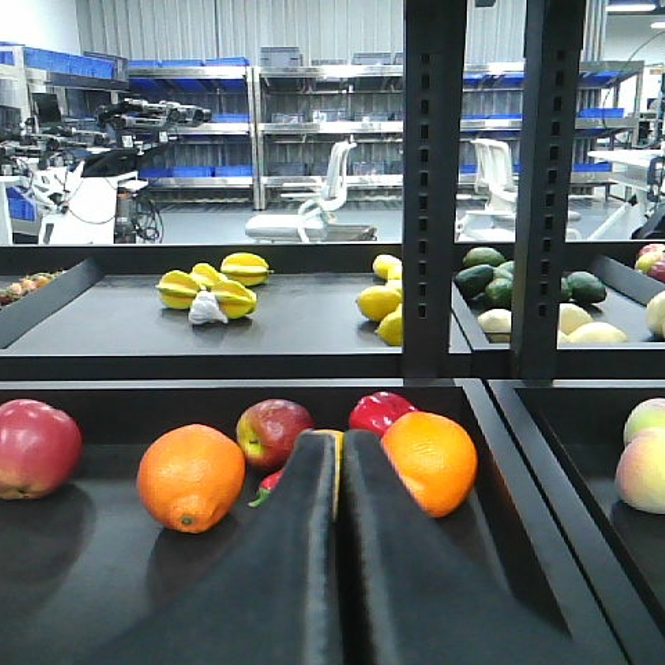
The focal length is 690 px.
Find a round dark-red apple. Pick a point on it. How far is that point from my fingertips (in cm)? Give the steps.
Where the fingertips would meet: at (343, 482), depth ~ 12.0 cm
Round dark-red apple: at (27, 456), depth ~ 63.6 cm
Ahead = object depth - fingertip depth = 63.6 - 12.0 = 51.6 cm
Right of the fingertips ~ -29.1 cm
Down from the fingertips ~ 10.4 cm
Total distance = sqrt(ahead**2 + right**2 + down**2) = sqrt(51.6**2 + (-29.1)**2 + 10.4**2) = 60.1 cm
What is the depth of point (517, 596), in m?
0.520
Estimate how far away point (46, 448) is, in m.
0.645
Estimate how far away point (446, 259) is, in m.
0.764
